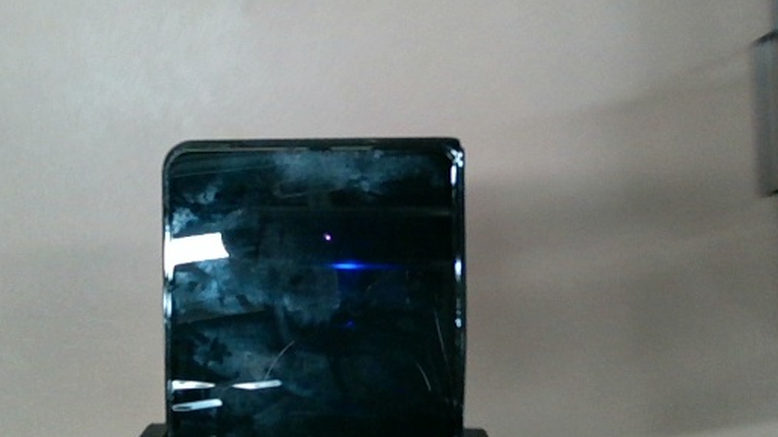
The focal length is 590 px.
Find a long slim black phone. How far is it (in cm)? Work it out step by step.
Position in the image: (314, 251)
Endpoints: (167, 367), (463, 367)
Span in pixels = 463 − 167 = 296 px
True span ≈ 7.3 cm
Depth = focal length × true span ÷ span in pixels = 590 × 7.3 ÷ 296 = 14.6 cm
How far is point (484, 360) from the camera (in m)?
0.346
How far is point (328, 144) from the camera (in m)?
0.143
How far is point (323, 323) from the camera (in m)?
0.144
